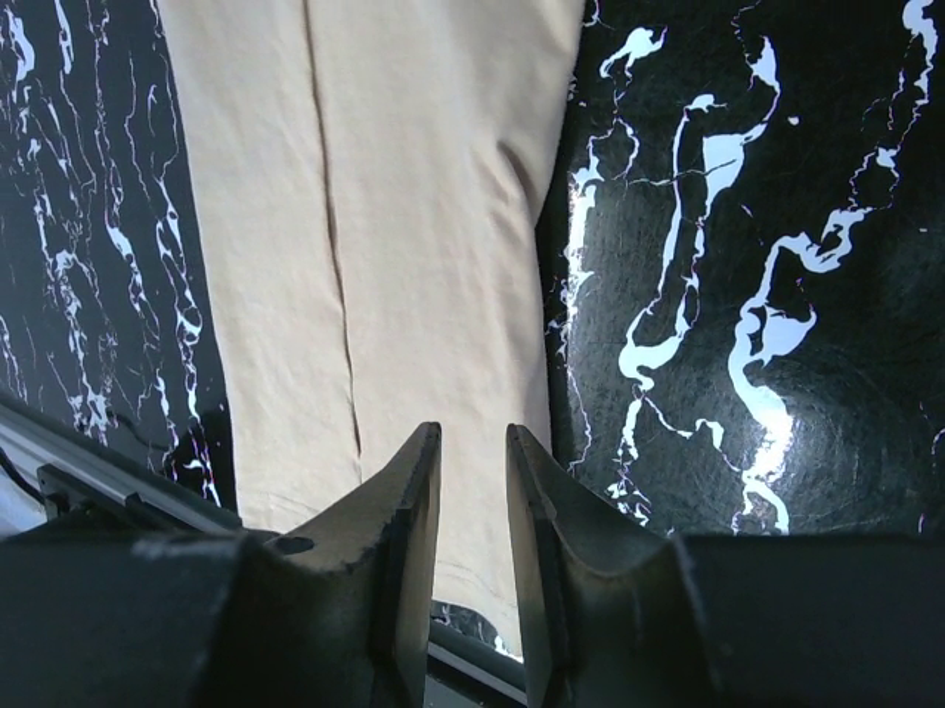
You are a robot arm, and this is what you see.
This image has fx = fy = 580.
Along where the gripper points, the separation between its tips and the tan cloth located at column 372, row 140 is 15.8 cm.
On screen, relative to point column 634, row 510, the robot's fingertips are higher.
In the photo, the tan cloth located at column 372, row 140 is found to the left of the gripper.
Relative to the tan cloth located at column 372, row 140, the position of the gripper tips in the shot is lower.
